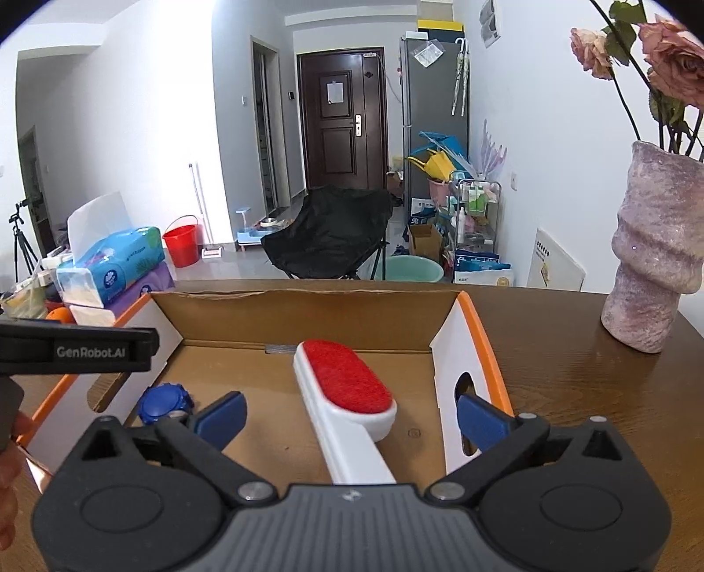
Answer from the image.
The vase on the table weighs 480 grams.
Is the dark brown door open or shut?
Shut

Which one is farther, camera-wise: the lint brush at 347,388 or the blue cap at 164,401?
blue cap

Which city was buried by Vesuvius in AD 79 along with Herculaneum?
Pompeii was buried by the eruption of Vesuvius in AD 79.

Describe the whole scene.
An open cardboard box sits on a dark wooden table, holding a white brush with a red pad and a round blue object. A black gripper with blue pads reaches in from the bottom, and a vase of pink flowers stands on the right. Behind the table is a white-walled room with a black folding chair, a red bucket, a cart of household items and a brown door.

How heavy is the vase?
480 grams

Roughly how far is the spot at pixel 97,167 from the lint brush at 347,388 in the actual scene (cm)? No need to be exact. Number only.
373

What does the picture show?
A black gripper with blue pads is in front of an open cardboard box with a red and white brush inside, on a table in a home.

Depth estimate for the spot at pixel 552,192, please. Measure in cm. No need to be exact. Number only.
103

How far is the spot at pixel 97,167 from where the picture was taken (cm)? No need to be exact. Number only.
231

